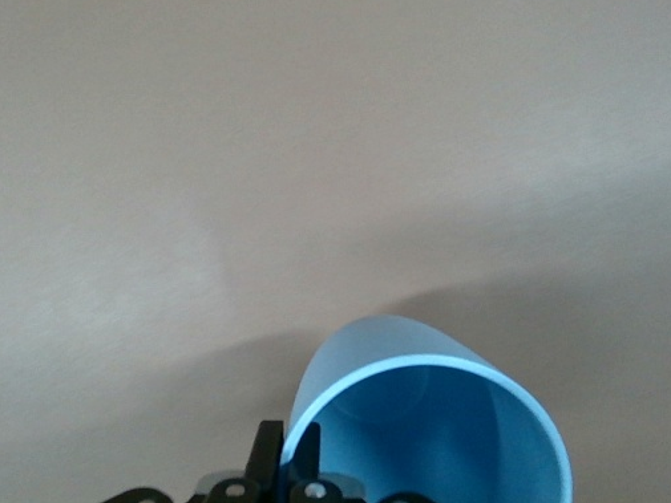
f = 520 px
Input: Find the light-blue cup. Give the pixel, then the depth in mm.
Output: (449,450), 195 millimeters
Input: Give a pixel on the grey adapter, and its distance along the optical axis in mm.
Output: Grey adapter not found
